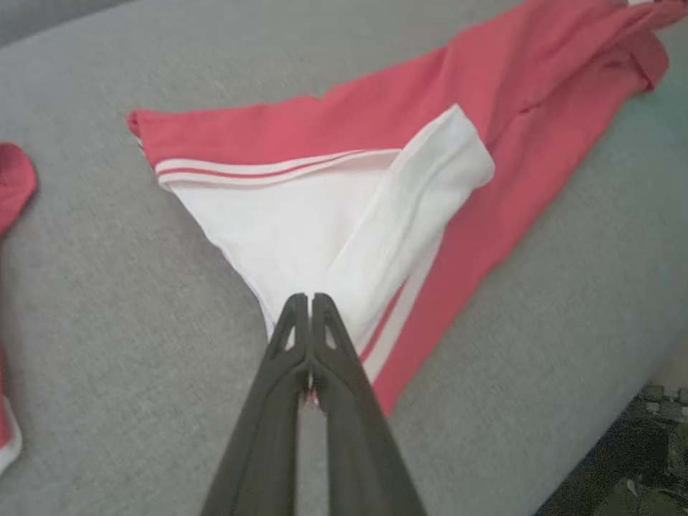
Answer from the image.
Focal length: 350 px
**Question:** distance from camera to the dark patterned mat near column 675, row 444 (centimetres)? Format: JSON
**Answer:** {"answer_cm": 42.6}

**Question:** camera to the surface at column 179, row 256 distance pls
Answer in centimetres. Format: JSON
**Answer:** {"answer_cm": 18.3}

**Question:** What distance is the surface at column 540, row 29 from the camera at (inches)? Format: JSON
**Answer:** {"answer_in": 10.3}

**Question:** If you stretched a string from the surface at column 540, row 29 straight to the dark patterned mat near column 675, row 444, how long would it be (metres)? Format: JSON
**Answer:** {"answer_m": 0.495}

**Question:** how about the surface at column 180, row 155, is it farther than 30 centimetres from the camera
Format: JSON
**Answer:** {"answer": false}

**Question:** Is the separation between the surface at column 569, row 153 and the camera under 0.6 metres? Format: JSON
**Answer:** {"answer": true}

